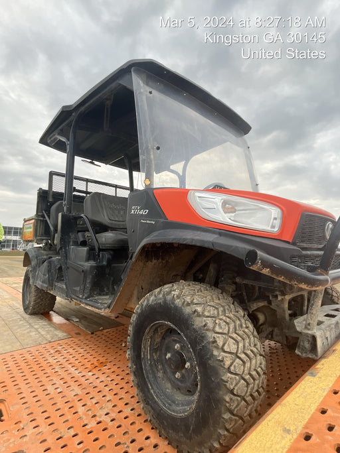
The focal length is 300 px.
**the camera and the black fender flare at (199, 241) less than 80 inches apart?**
yes

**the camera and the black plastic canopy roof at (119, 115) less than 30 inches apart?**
no

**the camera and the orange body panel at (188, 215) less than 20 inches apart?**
no

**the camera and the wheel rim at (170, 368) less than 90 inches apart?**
yes

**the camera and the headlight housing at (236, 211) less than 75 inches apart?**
yes

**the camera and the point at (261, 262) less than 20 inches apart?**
no

